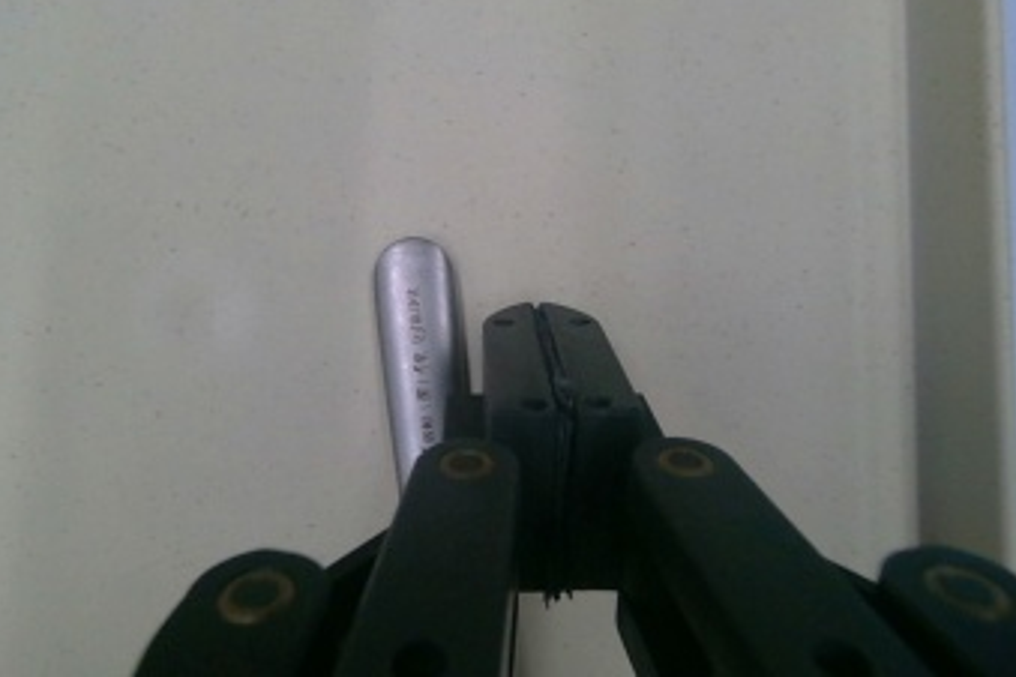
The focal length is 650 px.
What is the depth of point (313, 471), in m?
0.113
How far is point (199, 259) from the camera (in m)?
0.115
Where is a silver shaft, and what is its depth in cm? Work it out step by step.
Pixel: (415, 289)
Endpoints: (385, 364), (463, 355)
Span in pixels = √((463 - 385)² + (364 - 355)²) = 79 px
Real span ≈ 1.4 cm
Depth = focal length · real span / span in pixels = 650 · 1.4 / 79 = 11.5 cm
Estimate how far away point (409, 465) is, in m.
0.112
